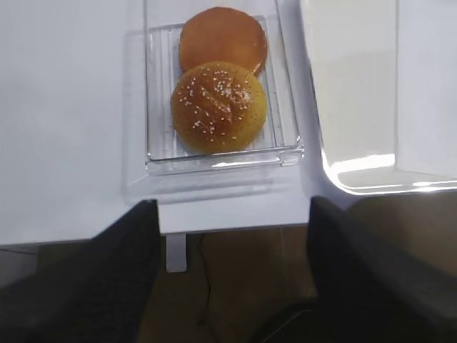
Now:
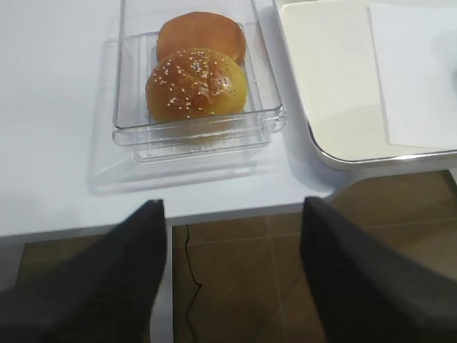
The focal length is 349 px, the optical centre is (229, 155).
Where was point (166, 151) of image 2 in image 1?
[191, 164]
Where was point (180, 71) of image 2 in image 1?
[204, 93]
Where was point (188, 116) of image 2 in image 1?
[211, 140]
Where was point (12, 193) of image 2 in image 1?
[57, 200]
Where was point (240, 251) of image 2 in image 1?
hidden
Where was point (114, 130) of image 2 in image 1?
[147, 160]
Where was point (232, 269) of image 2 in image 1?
hidden
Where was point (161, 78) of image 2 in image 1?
[185, 99]
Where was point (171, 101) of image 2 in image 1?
[196, 124]
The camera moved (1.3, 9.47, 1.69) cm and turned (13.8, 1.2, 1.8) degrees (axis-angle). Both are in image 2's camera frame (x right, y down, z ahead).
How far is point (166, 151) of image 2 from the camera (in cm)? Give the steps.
In image 1: (191, 164)
Lens distortion: small
With the camera's turn undone = (191, 164) rotated by (-13.8, -1.2, -1.8) degrees = (184, 252)
Parallax in y = 252 − 151 = 101 px
Pixels from centre = 252 − 155 = 97 px
Depth = (focal length × move down − pixels from centre × move ahead) ÷ parallax = (349 × 9.47 − 97 × 1.69) ÷ 101 = (3305.03 − 163.93) ÷ 101 = 3141.1 ÷ 101 = 31.1 cm
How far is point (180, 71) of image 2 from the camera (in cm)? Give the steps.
In image 1: (204, 93)
Lens distortion: small
With the camera's turn undone = (204, 93) rotated by (-13.8, -1.2, -1.8) degrees = (196, 179)
Parallax in y = 179 − 71 = 108 px
Pixels from centre = 179 − 155 = 24 px
Depth = (focal length × move down − pixels from centre × move ahead) ÷ parallax = (349 × 9.47 − 24 × 1.69) ÷ 108 = (3305.03 − 40.56) ÷ 108 = 3264.47 ÷ 108 = 30.2 cm
